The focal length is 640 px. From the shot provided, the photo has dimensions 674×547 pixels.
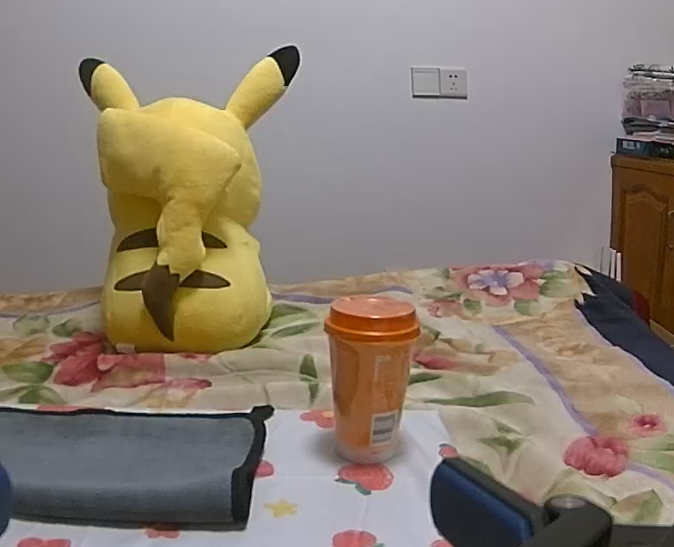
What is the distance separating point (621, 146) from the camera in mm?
1898

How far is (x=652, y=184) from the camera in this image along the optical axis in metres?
1.727

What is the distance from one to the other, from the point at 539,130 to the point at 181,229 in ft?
4.777

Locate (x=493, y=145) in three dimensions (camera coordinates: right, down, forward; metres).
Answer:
(0.496, -0.398, 1.925)

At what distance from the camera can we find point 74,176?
1.805m

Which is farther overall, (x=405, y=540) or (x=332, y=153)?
(x=332, y=153)

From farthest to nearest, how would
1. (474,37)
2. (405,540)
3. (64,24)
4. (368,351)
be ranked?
(474,37)
(64,24)
(368,351)
(405,540)

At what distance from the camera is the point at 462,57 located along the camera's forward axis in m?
1.857

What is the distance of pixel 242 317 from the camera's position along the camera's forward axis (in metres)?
0.885

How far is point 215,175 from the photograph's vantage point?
0.823m

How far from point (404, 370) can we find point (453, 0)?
5.255 ft

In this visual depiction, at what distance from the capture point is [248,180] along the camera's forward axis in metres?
0.936

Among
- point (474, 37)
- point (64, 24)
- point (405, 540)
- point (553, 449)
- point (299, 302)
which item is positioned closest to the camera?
point (405, 540)

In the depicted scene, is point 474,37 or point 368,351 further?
point 474,37

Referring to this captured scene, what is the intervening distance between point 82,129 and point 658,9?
1942 mm

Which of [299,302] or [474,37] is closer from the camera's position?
[299,302]

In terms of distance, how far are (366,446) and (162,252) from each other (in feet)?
1.337

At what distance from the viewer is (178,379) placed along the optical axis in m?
0.776

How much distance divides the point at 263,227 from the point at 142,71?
59.9cm

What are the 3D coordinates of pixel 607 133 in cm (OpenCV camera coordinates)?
(90.5, -46.4, 194.1)

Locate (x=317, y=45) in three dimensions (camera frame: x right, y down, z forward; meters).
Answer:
(-0.040, -0.675, 1.810)

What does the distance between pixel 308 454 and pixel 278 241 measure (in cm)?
138.8

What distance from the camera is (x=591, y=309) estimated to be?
103.5 cm
